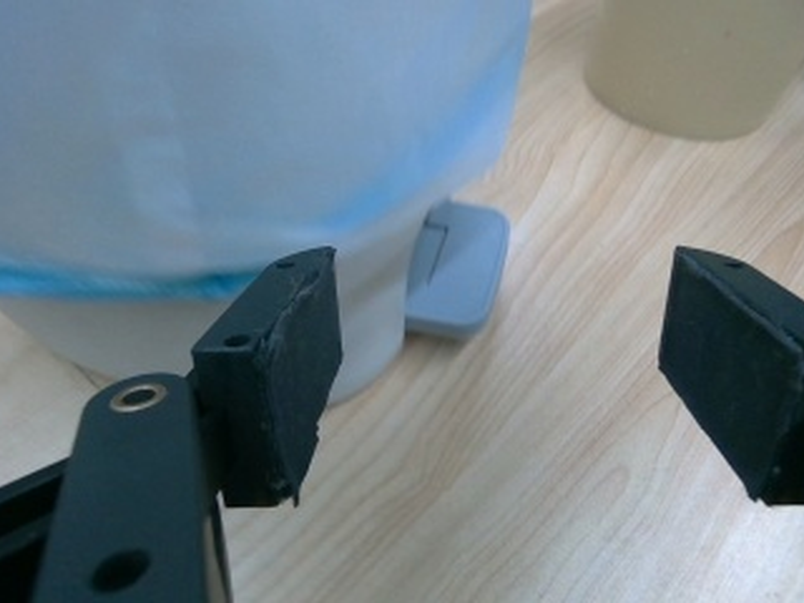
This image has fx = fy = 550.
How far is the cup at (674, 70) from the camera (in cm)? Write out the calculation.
Actual span ~ 12.4 cm
Edges: (586, 70), (795, 70)
Span in pixels = 795 - 586 = 209 px
Depth = focal length * actual span / span in pixels = 550 * 12.4 / 209 = 32.6 cm
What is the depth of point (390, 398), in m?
0.235
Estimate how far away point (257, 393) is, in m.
0.075
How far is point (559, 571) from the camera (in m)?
0.198
